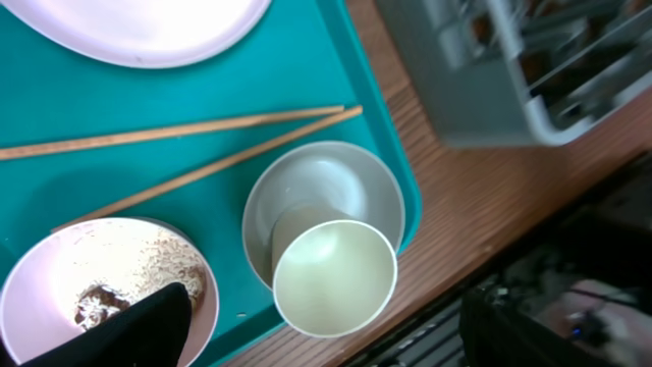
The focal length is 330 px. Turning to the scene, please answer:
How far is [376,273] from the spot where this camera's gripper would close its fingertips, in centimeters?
12.6

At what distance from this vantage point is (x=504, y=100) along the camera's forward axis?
214mm

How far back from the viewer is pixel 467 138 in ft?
0.872

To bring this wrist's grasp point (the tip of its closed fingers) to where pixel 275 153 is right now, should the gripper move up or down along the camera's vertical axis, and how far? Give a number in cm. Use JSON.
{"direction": "up", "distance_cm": 5.8}

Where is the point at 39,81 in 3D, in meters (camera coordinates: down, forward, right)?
(-0.067, 0.213, -0.187)

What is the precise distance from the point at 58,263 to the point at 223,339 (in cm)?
13.1

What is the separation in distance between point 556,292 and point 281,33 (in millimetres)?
369

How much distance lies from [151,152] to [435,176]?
0.782 ft

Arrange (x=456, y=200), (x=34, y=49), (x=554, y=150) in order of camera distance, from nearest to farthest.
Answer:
(x=34, y=49)
(x=456, y=200)
(x=554, y=150)

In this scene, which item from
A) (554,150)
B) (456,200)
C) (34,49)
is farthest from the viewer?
(554,150)

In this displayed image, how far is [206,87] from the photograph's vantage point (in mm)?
240

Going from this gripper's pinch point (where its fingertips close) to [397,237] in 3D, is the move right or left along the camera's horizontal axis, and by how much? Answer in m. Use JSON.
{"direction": "right", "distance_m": 0.055}

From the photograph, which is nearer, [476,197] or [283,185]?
[283,185]

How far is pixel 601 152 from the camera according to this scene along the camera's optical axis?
0.360 metres

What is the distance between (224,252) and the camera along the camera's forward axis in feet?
0.859

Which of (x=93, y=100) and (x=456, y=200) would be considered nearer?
(x=93, y=100)

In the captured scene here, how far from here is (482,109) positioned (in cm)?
23.4

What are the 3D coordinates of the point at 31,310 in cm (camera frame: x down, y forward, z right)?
(7.8, 20.4, -18.4)

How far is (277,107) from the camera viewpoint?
0.843 feet

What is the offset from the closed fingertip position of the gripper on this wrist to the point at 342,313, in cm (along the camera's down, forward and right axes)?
(4.8, 11.6, 1.1)

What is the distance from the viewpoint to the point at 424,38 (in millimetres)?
244

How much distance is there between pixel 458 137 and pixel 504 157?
86 millimetres

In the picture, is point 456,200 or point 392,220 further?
point 456,200

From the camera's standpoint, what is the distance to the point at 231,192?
256mm

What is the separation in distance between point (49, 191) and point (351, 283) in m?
0.215

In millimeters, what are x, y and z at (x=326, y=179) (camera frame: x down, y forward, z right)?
(-4, 272, 0)

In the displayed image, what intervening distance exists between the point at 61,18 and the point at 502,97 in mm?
282
